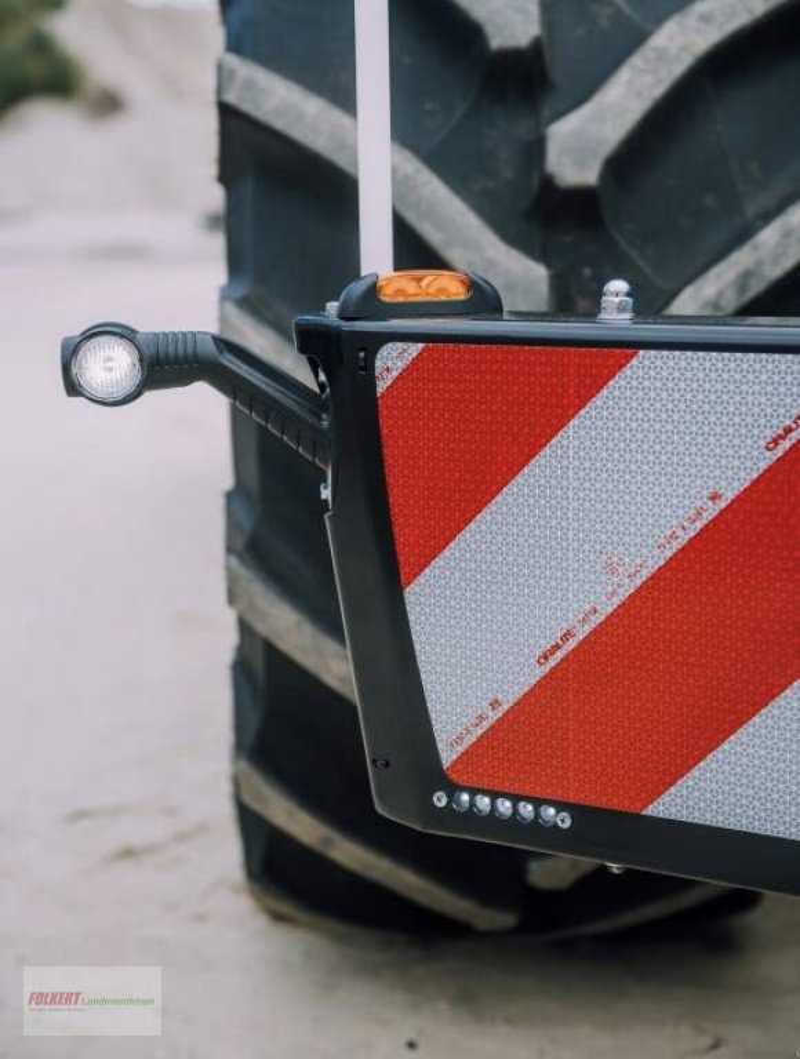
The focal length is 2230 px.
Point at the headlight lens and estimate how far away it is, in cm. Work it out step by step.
Location: (106, 368)
Edge pixels: (72, 361), (141, 375)
Size in the image = √((141 − 72)² + (375 − 361)²) = 70 px
Actual size ≈ 4.1 cm
Depth = focal length × actual size / size in the image = 2230 × 4.1 / 70 = 130.6 cm
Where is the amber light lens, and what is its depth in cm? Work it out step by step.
Location: (424, 287)
Edge pixels: (378, 287), (471, 286)
Size in the image = √((471 − 378)² + (287 − 286)²) = 93 px
Actual size ≈ 5.4 cm
Depth = focal length × actual size / size in the image = 2230 × 5.4 / 93 = 129.5 cm
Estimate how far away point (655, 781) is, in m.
1.300
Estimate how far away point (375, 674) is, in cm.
133.9
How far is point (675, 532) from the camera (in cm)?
124.5
